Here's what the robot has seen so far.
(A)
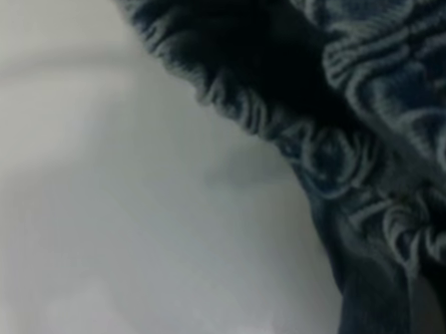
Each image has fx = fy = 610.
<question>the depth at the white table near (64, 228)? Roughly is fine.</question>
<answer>6 inches</answer>
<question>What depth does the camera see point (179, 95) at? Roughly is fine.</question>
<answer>6 inches</answer>
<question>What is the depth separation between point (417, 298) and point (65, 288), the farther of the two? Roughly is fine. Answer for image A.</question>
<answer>2 inches</answer>
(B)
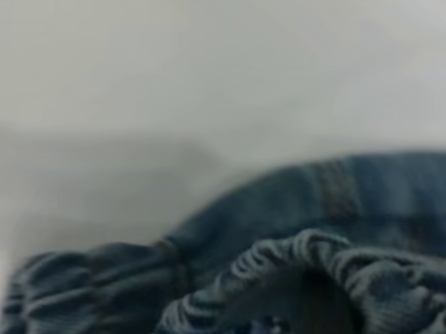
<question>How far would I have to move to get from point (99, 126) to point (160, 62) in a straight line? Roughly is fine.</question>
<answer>1 inch</answer>
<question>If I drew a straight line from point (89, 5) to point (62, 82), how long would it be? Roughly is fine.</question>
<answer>1 inch</answer>
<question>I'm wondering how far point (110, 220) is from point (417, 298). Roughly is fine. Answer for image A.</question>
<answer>3 inches</answer>
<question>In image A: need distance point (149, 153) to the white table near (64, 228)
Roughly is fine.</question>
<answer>1 inch</answer>
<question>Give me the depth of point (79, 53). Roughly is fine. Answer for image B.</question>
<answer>6 inches</answer>
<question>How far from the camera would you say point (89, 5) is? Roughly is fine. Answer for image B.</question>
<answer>7 inches</answer>
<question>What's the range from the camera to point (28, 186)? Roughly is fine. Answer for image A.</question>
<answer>6 inches</answer>
